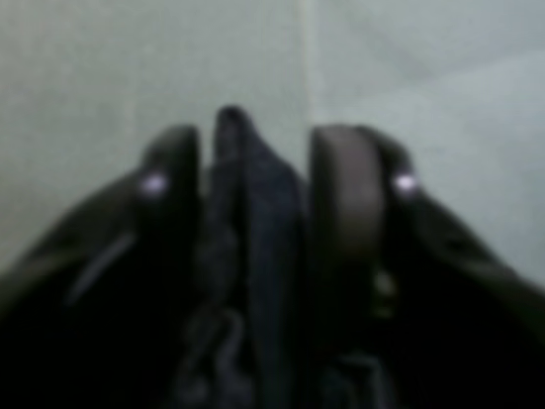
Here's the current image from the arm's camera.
Of the spot at pixel column 427, row 98 and the spot at pixel column 55, row 54, nearest the camera position is the spot at pixel column 55, row 54.
Taking the spot at pixel column 175, row 41 as the reference, the spot at pixel column 472, row 90 is farther away by three inches.
The distance between the camera and the spot at pixel column 384, row 110 comes out to ten inches.
The spot at pixel column 162, row 92 appears at a camera distance of eight inches.
The spot at pixel column 27, row 168 is at a depth of six inches.
The Euclidean distance from the spot at pixel column 384, row 110 to the spot at pixel column 175, row 41 measures four inches.
